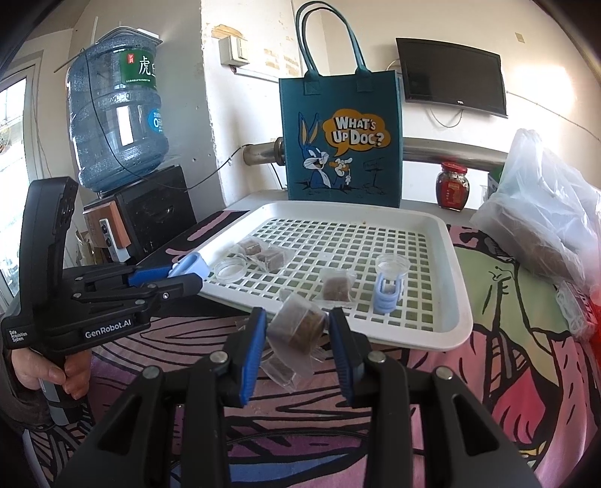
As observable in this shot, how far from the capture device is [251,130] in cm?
62.3

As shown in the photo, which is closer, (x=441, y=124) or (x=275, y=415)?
(x=275, y=415)

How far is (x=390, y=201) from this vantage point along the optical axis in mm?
436

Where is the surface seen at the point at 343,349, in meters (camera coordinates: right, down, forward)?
(0.018, 0.038, 0.084)

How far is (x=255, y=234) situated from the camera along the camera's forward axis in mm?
369

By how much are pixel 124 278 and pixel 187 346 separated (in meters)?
0.088

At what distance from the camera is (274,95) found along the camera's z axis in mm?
692

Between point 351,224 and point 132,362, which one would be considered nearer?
point 132,362

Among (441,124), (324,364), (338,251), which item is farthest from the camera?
(441,124)

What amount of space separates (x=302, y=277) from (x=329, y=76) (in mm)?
420

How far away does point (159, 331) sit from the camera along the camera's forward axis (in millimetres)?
209

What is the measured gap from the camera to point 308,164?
1.583 ft

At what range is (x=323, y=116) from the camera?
423 millimetres

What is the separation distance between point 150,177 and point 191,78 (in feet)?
0.922

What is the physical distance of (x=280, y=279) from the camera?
0.257 meters

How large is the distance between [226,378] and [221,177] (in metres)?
0.558

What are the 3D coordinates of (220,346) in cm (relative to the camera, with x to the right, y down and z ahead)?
(-7.1, 8.6, 19.3)

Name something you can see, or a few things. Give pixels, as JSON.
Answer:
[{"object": "water jug", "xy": [116, 112]}, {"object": "clear-wrapped brown snack cube", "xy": [302, 327]}]
